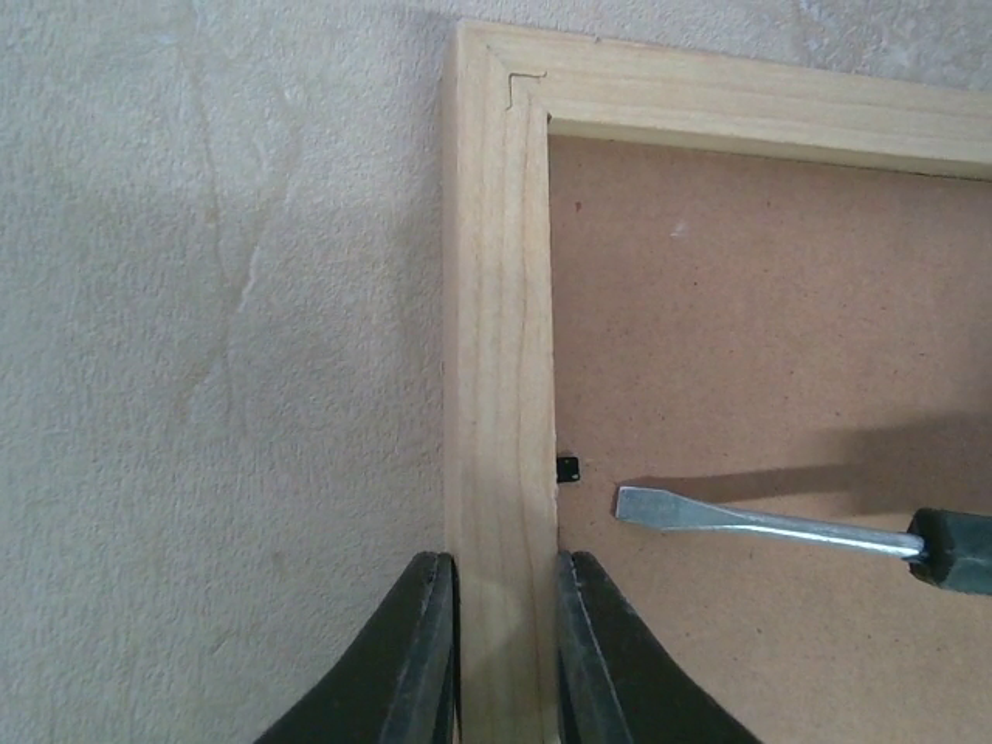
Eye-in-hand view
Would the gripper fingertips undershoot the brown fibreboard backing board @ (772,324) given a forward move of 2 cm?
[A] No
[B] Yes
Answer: B
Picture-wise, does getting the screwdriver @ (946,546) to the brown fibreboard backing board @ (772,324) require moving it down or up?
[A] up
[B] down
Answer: A
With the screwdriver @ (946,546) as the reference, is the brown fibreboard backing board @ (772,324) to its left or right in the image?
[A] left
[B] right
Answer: A
